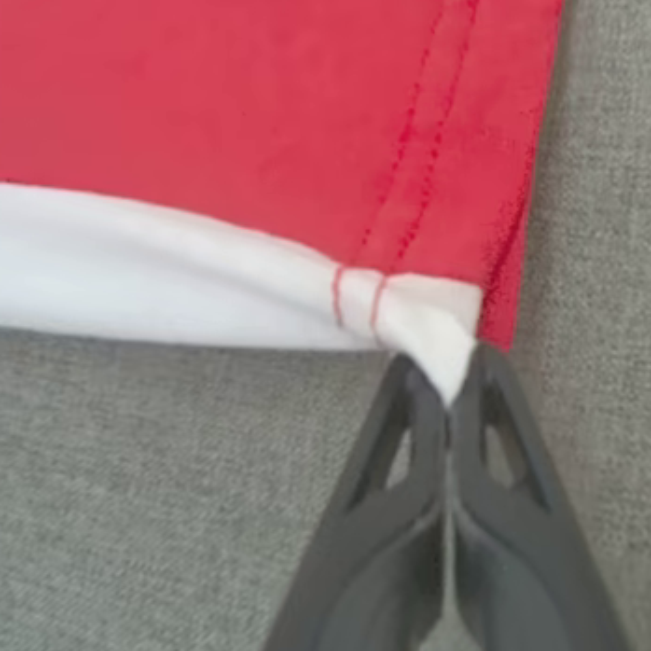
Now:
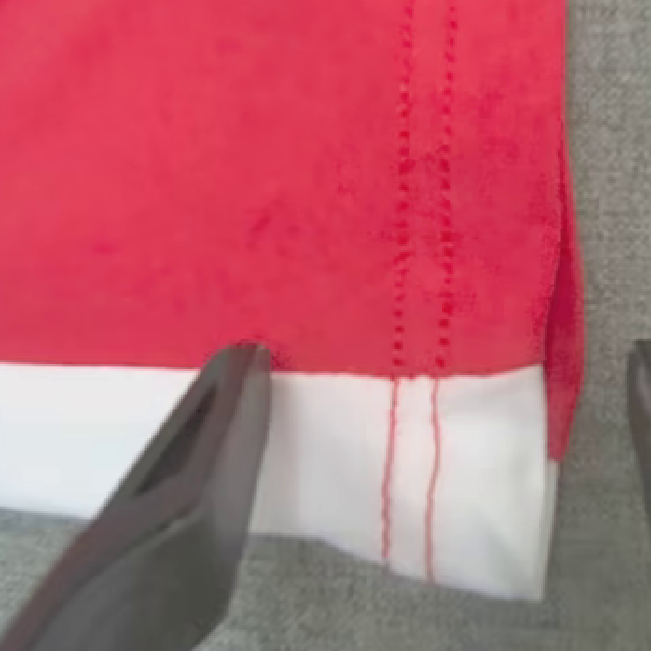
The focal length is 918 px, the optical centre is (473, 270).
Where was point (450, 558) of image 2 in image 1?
hidden
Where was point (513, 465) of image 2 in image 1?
moved
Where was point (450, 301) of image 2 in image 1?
moved
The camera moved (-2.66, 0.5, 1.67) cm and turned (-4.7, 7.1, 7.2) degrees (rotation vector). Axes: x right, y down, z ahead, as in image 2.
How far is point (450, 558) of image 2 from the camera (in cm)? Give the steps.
In image 1: hidden, so can't triangulate
Depth ≈ 10.4 cm
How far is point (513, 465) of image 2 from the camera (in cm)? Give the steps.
In image 1: it moved, so can't triangulate
Depth ≈ 10.5 cm
